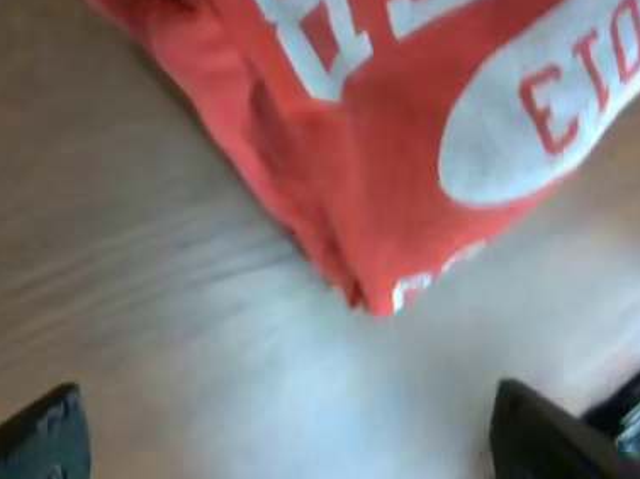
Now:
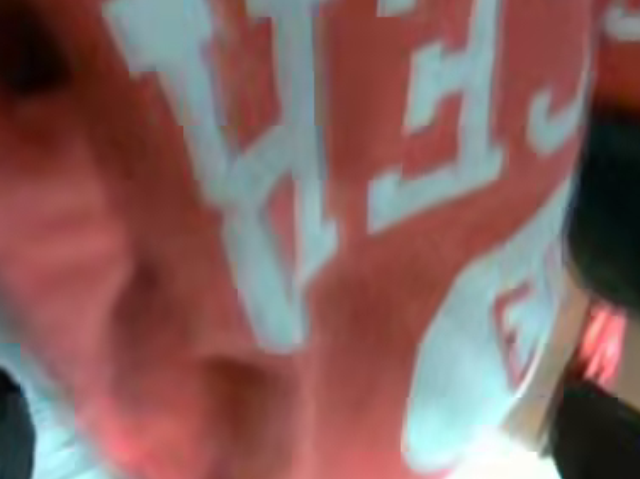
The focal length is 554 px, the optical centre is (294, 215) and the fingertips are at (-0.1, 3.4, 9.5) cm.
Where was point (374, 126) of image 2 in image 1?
out of view
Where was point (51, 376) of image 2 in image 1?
[220, 149]
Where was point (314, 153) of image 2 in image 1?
out of view
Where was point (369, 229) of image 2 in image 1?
[395, 33]
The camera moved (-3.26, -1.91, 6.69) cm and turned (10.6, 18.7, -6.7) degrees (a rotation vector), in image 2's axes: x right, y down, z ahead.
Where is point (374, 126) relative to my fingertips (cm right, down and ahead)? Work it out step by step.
Match in image 1: out of view, so can't triangulate
Estimated depth ~ 9.0 cm
Right of the camera = (x - centre x) * depth / focal length = (374 - 294) * 9.0 / 554 = 1.3 cm
Down from the camera = (y - centre y) * depth / focal length = (126 - 215) * 9.0 / 554 = -1.4 cm
From the fingertips = (right, down, depth) - fingertips = (1.3, -1.4, 9.0) - (-0.1, 3.4, 9.5) = (1.4, -4.8, -0.5) cm
Between the fingers? no
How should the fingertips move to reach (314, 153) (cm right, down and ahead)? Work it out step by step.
Match in image 1: out of view, so can't triangulate
Estimated depth ~ 8.4 cm
Right of the camera = (x - centre x) * depth / focal length = (314 - 294) * 8.4 / 554 = 0.3 cm
Down from the camera = (y - centre y) * depth / focal length = (153 - 215) * 8.4 / 554 = -0.9 cm
From the fingertips = (right, down, depth) - fingertips = (0.3, -0.9, 8.4) - (-0.1, 3.4, 9.5) = (0.4, -4.3, -1.1) cm
Between the fingers? no
